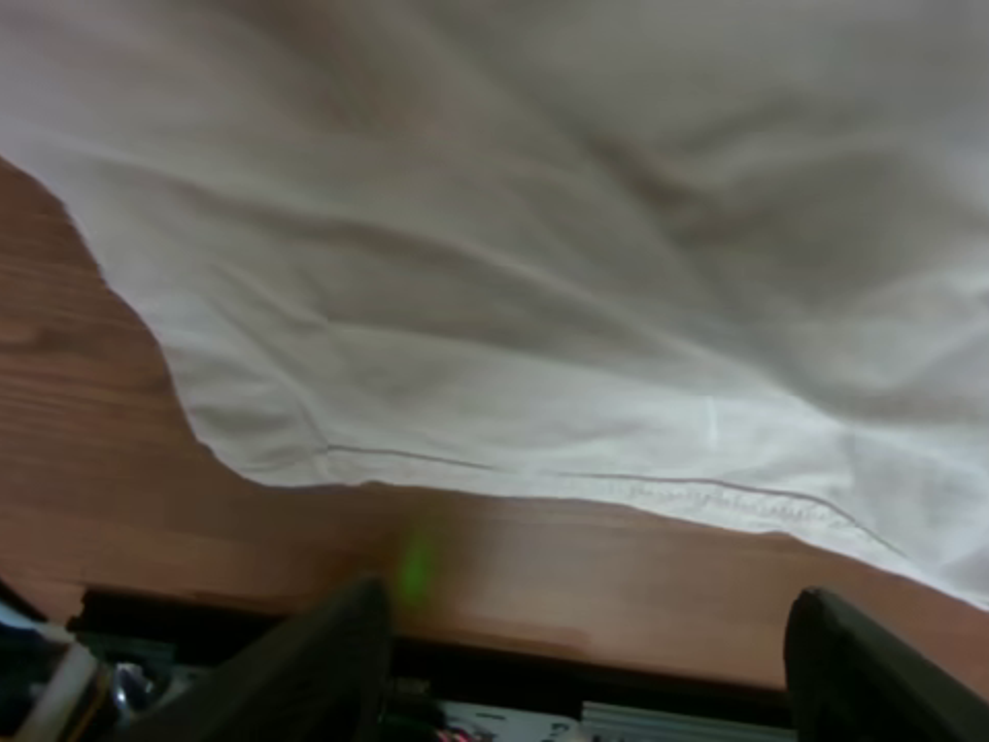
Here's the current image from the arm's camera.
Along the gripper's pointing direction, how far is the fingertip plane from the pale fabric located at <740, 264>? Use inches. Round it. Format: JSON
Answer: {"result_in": 3}
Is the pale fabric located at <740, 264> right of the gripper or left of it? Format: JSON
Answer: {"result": "right"}
